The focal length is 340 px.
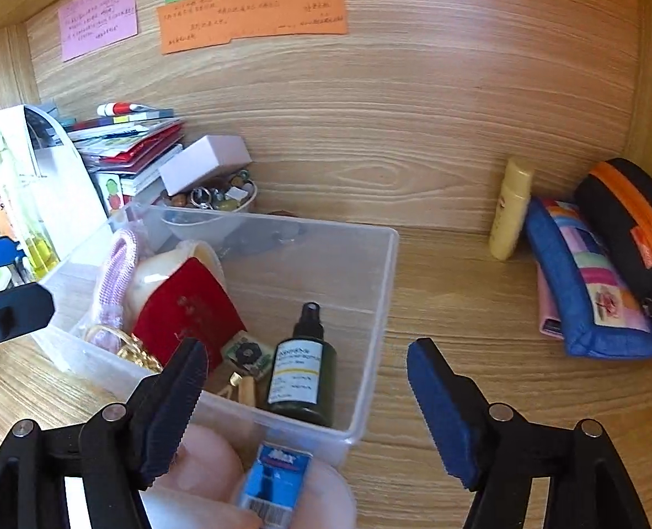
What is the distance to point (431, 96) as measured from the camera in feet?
0.956

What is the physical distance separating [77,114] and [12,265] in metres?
0.238

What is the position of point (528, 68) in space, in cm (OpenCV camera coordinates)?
(20.0, -18.8, 24.6)

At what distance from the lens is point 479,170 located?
1.069 feet

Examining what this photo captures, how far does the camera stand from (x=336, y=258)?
0.270m

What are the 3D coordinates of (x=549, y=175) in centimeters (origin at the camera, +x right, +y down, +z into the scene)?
(24.6, -9.5, 30.6)

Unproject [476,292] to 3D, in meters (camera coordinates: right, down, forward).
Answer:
(0.140, 0.027, 0.294)

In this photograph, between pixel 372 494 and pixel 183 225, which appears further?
pixel 183 225

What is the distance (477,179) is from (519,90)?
109 mm

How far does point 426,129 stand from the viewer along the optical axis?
313 millimetres

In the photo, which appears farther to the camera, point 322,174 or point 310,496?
point 322,174

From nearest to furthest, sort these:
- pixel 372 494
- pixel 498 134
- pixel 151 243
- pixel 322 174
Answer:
pixel 372 494 → pixel 498 134 → pixel 151 243 → pixel 322 174

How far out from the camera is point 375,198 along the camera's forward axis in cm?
37.0

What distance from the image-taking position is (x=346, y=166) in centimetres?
35.3

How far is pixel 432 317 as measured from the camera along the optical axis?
0.274m

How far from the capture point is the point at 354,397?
0.219 metres

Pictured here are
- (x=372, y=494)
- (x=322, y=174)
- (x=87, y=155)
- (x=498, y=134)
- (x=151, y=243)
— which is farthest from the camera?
(x=322, y=174)

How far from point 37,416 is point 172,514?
0.194m

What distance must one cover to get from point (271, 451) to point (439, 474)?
103 millimetres

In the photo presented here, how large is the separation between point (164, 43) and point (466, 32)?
31.8cm

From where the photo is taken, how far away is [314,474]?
0.148 metres

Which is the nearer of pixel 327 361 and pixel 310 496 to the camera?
pixel 310 496

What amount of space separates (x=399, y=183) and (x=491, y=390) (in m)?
0.230
